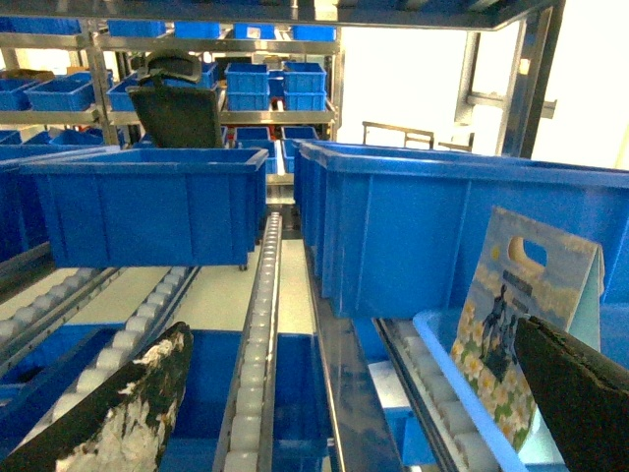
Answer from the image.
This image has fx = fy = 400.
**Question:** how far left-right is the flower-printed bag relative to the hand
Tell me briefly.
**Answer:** I'd say 14.4 centimeters right.

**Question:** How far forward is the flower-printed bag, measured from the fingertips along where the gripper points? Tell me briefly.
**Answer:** 15.2 centimeters.

